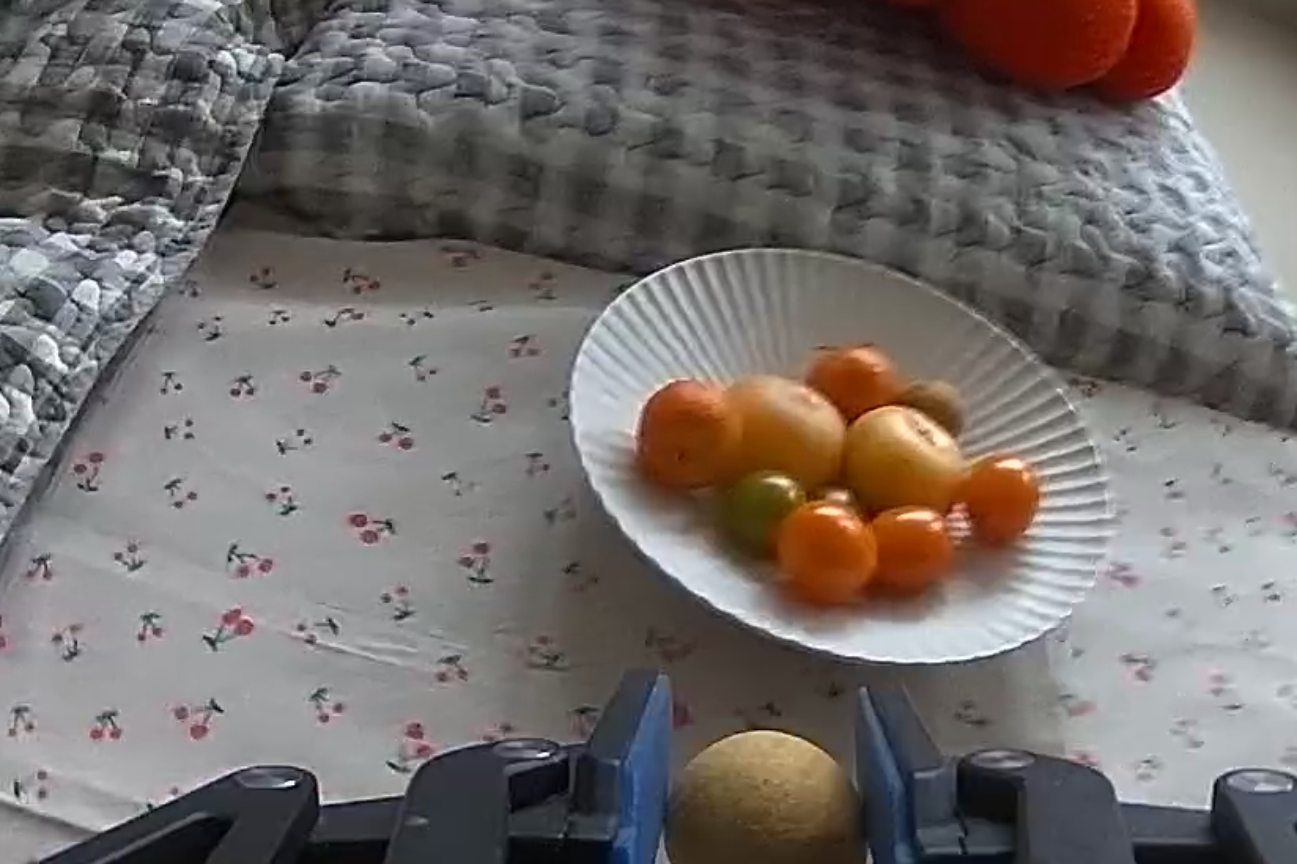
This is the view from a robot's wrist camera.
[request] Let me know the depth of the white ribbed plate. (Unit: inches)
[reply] 19.2 inches
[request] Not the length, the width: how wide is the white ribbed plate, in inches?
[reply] 8.3 inches
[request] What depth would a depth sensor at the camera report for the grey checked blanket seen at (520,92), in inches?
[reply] 20.0 inches
